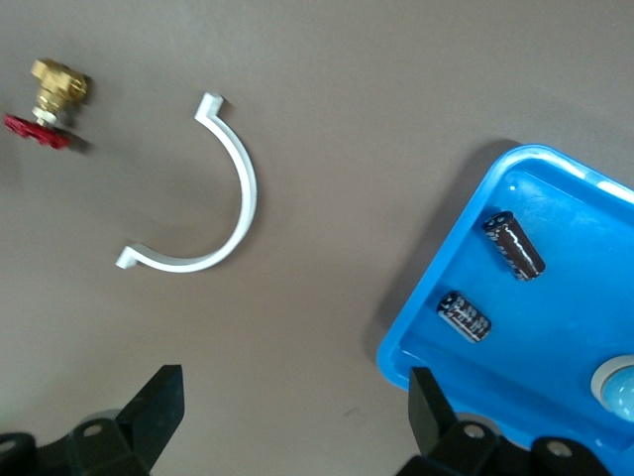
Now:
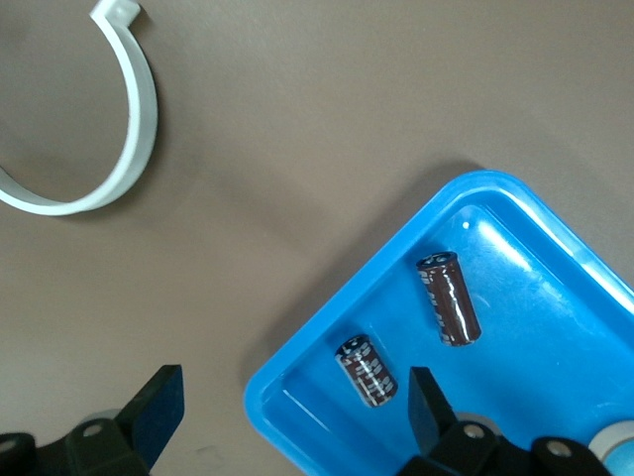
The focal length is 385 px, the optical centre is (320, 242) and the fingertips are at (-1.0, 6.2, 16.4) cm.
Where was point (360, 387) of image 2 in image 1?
[463, 330]
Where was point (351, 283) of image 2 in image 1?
[439, 256]
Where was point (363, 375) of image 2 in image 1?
[464, 320]
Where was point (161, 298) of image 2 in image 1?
[289, 307]
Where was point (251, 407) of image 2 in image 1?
[385, 368]
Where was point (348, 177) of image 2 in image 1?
[411, 177]
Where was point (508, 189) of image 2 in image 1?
[537, 153]
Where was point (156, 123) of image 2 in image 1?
[255, 179]
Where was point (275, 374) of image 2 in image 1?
[396, 339]
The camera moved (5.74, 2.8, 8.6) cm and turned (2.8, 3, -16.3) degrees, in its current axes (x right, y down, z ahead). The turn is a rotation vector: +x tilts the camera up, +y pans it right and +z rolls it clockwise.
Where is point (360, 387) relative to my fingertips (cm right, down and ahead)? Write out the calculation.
Same point in image 1: (463, 330)
Lens distortion: small
Without the rotation = (463, 330) rotated by (-2.8, -3, 16.3) degrees = (410, 382)
Parallax in x = 410 - 360 = 50 px
Pixels from centre = 410 - 320 = 90 px
Depth = (focal length × move right - pixels from centre × move ahead) / parallax = (385 × 5.74 - 90 × 8.6) / 50 = (2209.9 - 774) / 50 = 1435.9 / 50 = 28.7 cm
Right of the camera = (x - centre x) × depth / focal length = (360 - 320) × 28.7 / 385 = 3.0 cm
Down from the camera = (y - centre y) × depth / focal length = (387 - 242) × 28.7 / 385 = 10.8 cm
From the fingertips = (right, down, depth) - fingertips = (3.0, 10.8, 28.7) - (-1.0, 6.2, 16.4) = (4.0, 4.6, 12.3) cm
Between the fingers? no
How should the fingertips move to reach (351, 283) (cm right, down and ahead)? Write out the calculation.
Same point in image 1: (439, 256)
Lens distortion: small
Without the rotation = (439, 256) rotated by (-2.8, -3, 16.3) degrees = (407, 304)
Parallax in x = 407 - 351 = 56 px
Pixels from centre = 407 - 320 = 87 px
Depth = (focal length × move right - pixels from centre × move ahead) / parallax = (385 × 5.74 - 87 × 8.6) / 56 = (2209.9 - 748.2) / 56 = 1461.7 / 56 = 26.1 cm
Right of the camera = (x - centre x) × depth / focal length = (351 - 320) × 26.1 / 385 = 2.1 cm
Down from the camera = (y - centre y) × depth / focal length = (283 - 242) × 26.1 / 385 = 2.8 cm
From the fingertips = (right, down, depth) - fingertips = (2.1, 2.8, 26.1) - (-1.0, 6.2, 16.4) = (3.1, -3.4, 9.7) cm
Between the fingers? no
